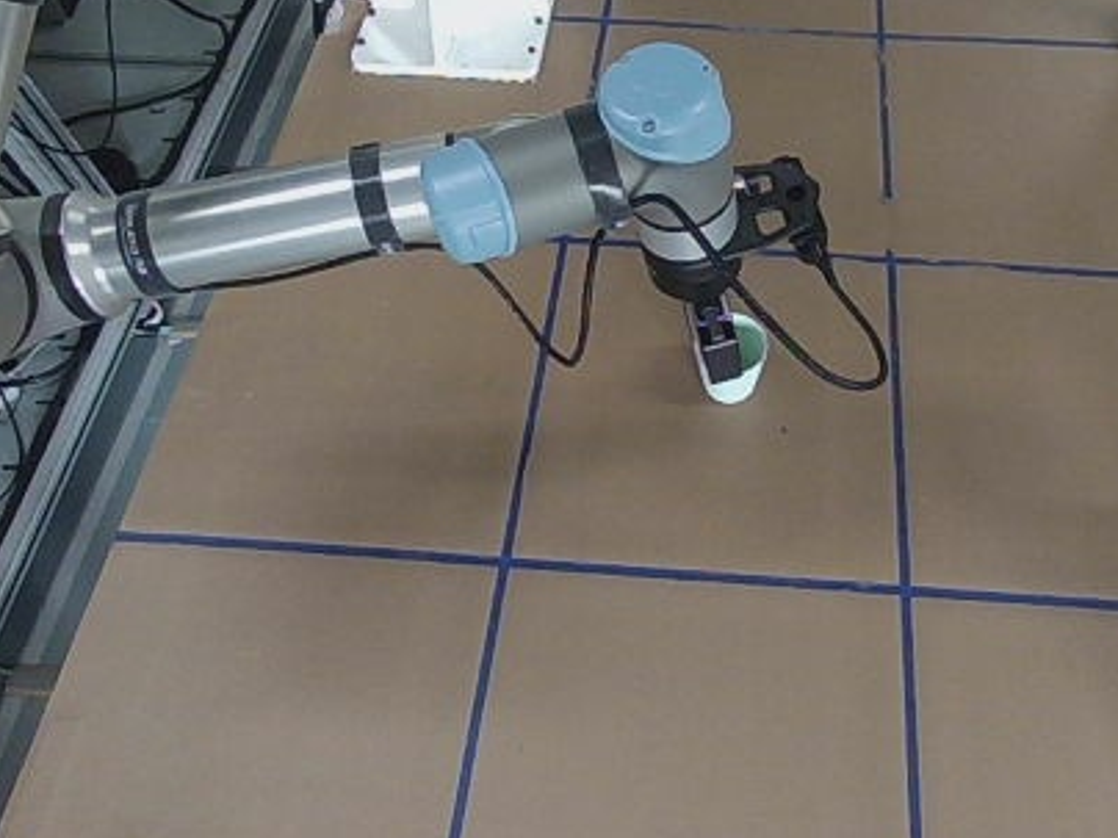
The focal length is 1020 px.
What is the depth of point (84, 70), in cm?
244.7
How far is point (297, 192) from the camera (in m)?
0.72
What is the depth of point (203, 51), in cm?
247.8
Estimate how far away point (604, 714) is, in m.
0.94
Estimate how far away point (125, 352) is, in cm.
203.0
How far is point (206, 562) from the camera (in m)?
1.02
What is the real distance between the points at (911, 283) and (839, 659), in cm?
45.1
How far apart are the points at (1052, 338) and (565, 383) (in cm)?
55.8
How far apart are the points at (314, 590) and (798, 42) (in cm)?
94.3
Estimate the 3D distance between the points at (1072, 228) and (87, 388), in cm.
179.1
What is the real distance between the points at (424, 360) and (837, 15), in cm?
78.0
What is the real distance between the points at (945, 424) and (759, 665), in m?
0.33
